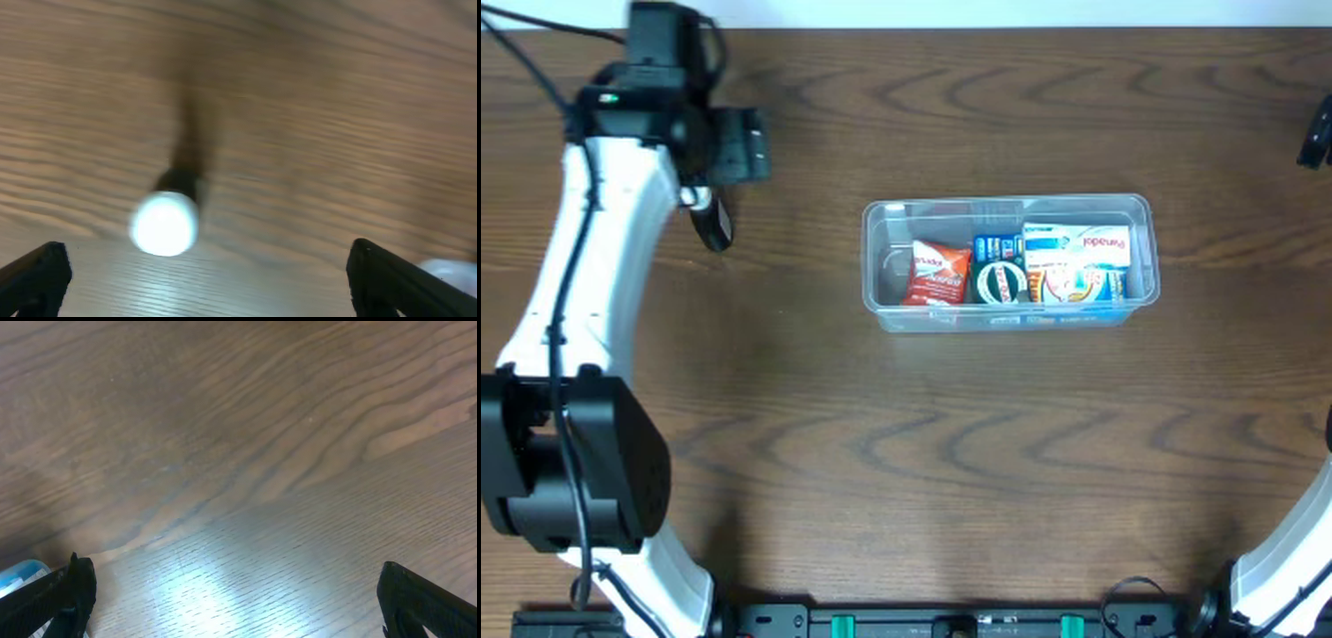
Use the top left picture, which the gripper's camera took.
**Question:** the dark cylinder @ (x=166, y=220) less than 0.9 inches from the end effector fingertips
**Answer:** No

